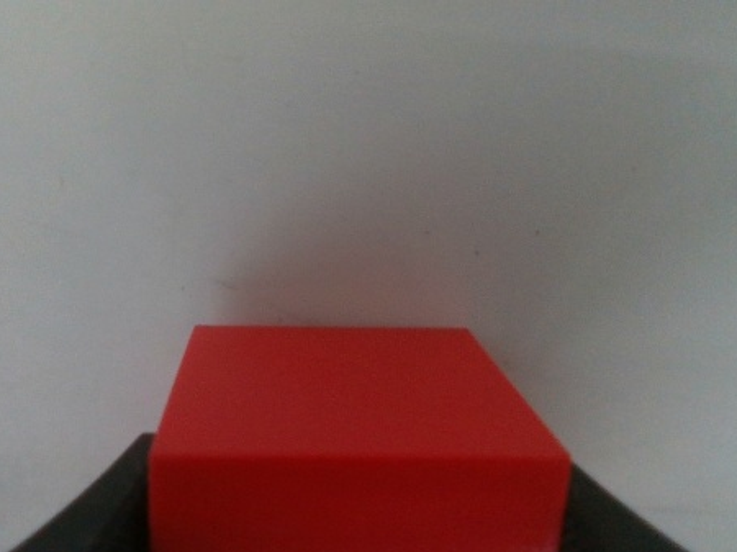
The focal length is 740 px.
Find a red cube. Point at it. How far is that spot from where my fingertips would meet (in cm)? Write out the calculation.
Where the fingertips would meet: pixel (333, 497), depth ≈ 11.9 cm
Red cube: pixel (361, 466), depth ≈ 8.9 cm
Ahead = object depth - fingertip depth = 8.9 - 11.9 = -3.0 cm
Right of the fingertips ≈ 0.2 cm
Down from the fingertips ≈ -1.2 cm
Straight-line distance = √(ahead² + right² + down²) = √((-3.0)² + 0.2² + (-1.2)²) = 3.2 cm
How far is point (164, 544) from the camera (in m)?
0.090
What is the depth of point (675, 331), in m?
0.127
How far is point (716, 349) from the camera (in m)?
0.127
